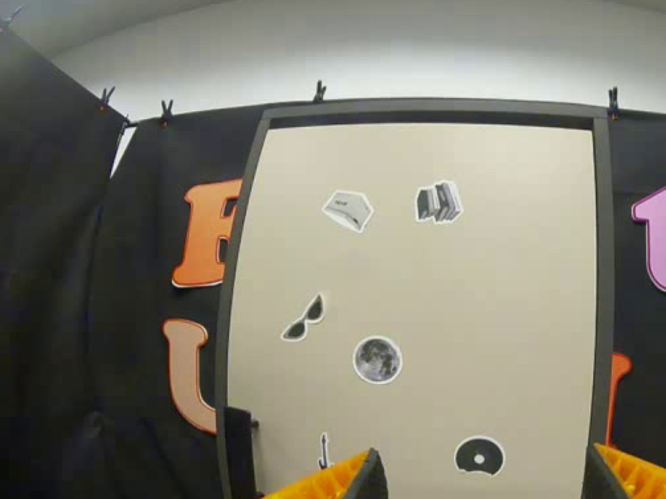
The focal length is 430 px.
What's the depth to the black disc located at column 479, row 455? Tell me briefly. Its depth is about 25.4 centimetres.
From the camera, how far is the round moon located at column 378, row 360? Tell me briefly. Its depth is about 29.9 centimetres.
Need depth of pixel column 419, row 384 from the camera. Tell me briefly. The depth is 28.3 centimetres.
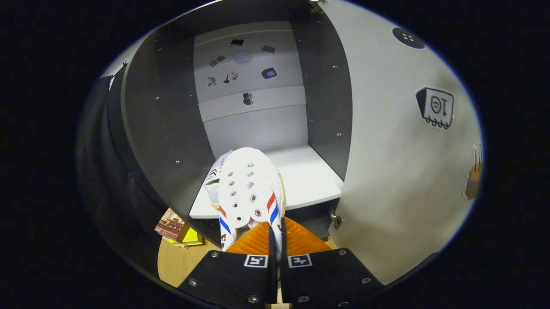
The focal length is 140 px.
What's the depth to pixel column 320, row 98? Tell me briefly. Its depth is about 31.2 centimetres.
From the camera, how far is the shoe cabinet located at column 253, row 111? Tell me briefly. Its depth is about 42.1 centimetres.
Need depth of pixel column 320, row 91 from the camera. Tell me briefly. The depth is 29.5 centimetres.
